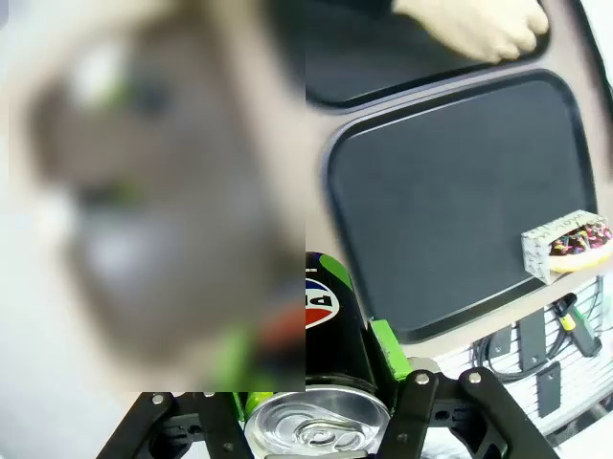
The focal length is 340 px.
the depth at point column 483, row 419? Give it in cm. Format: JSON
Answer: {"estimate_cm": 8.5}
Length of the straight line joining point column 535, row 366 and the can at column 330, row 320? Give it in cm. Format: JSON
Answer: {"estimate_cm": 68.1}
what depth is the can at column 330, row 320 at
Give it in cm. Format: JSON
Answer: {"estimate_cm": 13.1}
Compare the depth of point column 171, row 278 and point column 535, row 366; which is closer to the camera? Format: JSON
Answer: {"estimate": "point column 171, row 278"}
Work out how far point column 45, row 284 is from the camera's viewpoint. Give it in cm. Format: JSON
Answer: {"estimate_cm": 39.6}
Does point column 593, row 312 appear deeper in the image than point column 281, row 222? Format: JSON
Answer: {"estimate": true}
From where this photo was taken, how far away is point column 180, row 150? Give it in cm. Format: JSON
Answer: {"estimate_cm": 34.8}
